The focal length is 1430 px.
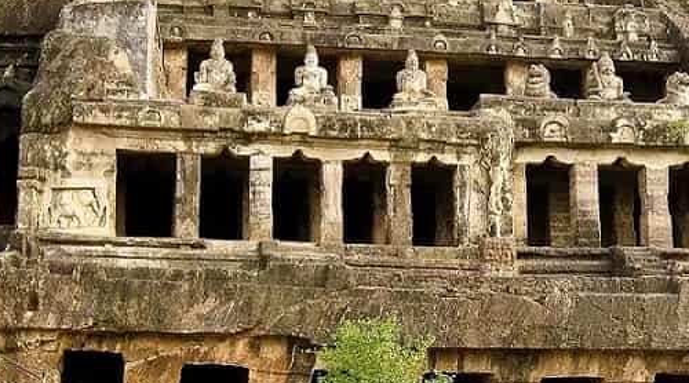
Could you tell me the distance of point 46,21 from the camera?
32286 millimetres

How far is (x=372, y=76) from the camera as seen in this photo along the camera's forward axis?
34.0 m

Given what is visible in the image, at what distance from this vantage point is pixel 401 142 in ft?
84.9

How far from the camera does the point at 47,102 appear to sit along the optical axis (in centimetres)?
2534

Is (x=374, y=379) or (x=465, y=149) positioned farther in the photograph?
(x=465, y=149)

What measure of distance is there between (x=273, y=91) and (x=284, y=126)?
252 inches

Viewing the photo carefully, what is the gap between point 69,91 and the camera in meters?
25.5

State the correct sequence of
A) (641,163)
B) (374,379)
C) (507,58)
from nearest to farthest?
(374,379) → (641,163) → (507,58)

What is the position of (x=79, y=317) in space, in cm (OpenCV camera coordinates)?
(-406, 193, 2218)

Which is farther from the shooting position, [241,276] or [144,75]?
[144,75]

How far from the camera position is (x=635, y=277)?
81.5ft

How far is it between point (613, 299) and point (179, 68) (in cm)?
1250

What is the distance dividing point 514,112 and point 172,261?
23.5ft

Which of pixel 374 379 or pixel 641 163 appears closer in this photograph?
pixel 374 379

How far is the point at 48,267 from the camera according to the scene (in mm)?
22519

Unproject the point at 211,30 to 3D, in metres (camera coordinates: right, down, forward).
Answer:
(-2.94, -3.56, 31.72)

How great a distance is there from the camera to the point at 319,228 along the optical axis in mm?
25965

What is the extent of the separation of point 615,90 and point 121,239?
10537 millimetres

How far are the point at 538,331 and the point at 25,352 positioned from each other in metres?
8.05

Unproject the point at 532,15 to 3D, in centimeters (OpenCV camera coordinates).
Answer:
(451, -422, 3407)

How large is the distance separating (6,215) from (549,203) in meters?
11.5

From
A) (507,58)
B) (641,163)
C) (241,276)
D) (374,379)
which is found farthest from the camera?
(507,58)

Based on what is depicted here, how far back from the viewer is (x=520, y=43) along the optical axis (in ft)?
108
